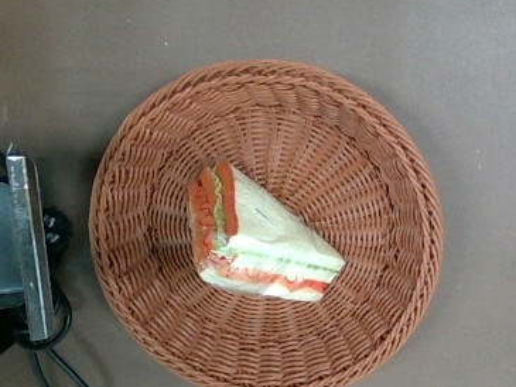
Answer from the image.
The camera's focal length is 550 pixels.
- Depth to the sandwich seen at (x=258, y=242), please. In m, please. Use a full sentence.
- In camera coordinates, the sandwich seen at (x=258, y=242) has a depth of 0.382 m.
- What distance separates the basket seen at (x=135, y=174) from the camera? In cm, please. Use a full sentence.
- In this image, the depth of the basket seen at (x=135, y=174) is roughly 46.2 cm.
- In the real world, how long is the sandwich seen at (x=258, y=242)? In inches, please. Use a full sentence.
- Taking its longest dimension, the sandwich seen at (x=258, y=242) measures about 5.5 in.
